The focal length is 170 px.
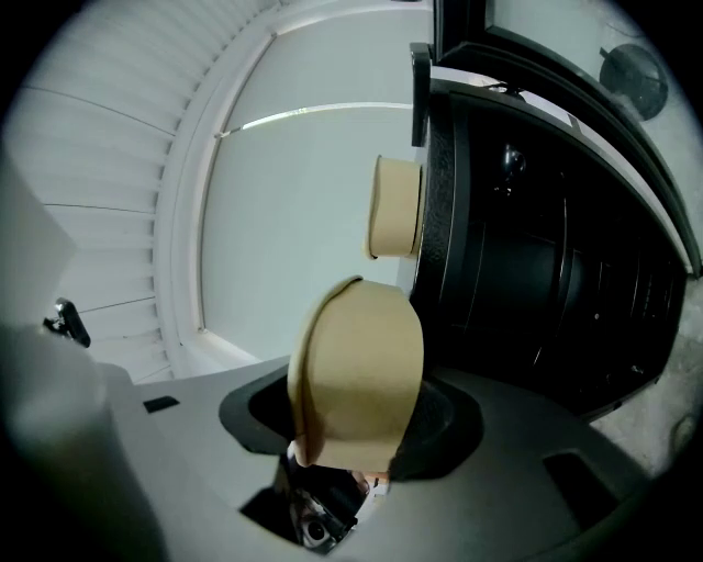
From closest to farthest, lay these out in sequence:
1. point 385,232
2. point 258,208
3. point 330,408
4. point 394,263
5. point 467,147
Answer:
1. point 330,408
2. point 467,147
3. point 385,232
4. point 394,263
5. point 258,208

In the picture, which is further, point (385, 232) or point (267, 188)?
point (267, 188)

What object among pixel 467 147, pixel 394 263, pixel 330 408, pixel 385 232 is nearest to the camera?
pixel 330 408

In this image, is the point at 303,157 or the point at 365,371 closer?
the point at 365,371

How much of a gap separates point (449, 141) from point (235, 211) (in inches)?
50.00

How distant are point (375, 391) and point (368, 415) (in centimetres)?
1.4

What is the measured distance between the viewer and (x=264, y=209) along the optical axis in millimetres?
898

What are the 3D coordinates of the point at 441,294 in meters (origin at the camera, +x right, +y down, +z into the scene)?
(0.063, 0.013, 0.111)

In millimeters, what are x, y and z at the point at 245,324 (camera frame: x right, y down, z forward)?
(-749, 337, 1024)

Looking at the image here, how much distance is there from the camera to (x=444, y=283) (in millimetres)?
109

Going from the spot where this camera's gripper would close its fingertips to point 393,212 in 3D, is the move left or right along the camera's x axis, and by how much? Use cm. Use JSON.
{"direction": "right", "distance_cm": 4.4}

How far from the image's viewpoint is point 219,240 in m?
1.017

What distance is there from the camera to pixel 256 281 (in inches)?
37.74

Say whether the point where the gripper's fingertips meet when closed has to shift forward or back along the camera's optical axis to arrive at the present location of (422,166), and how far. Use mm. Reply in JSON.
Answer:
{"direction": "forward", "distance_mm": 21}

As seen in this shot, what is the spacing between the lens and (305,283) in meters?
0.880

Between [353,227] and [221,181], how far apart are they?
113.0cm

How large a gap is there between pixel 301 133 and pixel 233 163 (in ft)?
1.929

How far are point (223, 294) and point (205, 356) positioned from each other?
1.622 ft

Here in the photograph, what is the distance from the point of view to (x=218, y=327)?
1.120m

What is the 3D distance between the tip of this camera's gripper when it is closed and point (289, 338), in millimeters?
977

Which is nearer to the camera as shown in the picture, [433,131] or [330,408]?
[330,408]

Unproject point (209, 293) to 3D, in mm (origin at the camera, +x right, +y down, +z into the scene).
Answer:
(-1164, 141, 1103)

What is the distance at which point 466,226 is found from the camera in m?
0.101

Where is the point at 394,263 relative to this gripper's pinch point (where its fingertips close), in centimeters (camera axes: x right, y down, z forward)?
(20.8, -11.2, 66.7)

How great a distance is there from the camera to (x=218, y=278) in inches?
41.38

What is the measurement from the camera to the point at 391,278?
782 mm

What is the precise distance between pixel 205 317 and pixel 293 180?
1.353 m
